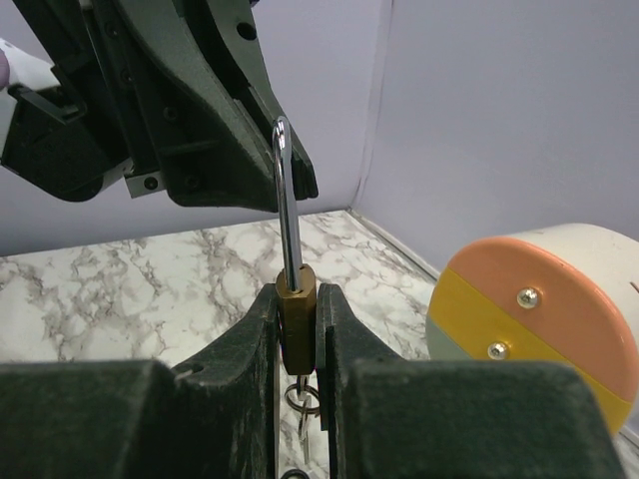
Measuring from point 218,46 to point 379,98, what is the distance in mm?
788

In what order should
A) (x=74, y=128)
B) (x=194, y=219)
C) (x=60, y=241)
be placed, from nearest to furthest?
(x=74, y=128)
(x=60, y=241)
(x=194, y=219)

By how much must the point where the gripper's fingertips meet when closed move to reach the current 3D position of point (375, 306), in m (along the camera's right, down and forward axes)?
(0.100, 0.094, 0.526)

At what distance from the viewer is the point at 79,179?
255 mm

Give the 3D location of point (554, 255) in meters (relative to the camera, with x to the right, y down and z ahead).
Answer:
(0.226, 0.014, 0.377)

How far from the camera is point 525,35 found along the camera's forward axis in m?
0.58

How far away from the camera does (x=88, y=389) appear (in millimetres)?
33

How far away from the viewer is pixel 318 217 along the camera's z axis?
934mm

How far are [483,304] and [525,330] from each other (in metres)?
0.05

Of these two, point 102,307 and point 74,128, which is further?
point 102,307

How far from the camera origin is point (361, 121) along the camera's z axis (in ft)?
2.99

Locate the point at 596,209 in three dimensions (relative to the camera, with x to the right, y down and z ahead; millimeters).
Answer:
(377, -44, 533)

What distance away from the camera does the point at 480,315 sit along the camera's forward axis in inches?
17.62

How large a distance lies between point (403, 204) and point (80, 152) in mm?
706

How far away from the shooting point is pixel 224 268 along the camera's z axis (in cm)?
70.5

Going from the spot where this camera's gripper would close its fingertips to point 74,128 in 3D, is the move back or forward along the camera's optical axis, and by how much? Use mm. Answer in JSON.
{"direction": "forward", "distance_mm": 89}

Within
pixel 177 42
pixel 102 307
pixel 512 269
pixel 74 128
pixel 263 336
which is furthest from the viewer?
pixel 102 307

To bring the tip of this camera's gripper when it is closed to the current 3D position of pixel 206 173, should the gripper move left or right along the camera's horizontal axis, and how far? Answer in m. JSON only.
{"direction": "left", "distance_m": 0.043}

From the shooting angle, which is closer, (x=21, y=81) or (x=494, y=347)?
(x=21, y=81)

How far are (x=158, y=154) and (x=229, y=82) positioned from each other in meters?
0.04

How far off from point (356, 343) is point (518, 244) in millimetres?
371

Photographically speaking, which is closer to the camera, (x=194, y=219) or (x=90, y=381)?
(x=90, y=381)

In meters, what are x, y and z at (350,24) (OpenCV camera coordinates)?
(0.059, -0.434, 0.780)

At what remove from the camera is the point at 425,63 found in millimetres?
749

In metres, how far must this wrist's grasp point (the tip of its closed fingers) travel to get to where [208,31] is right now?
0.11

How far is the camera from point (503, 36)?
0.61 meters

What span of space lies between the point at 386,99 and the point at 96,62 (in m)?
0.72
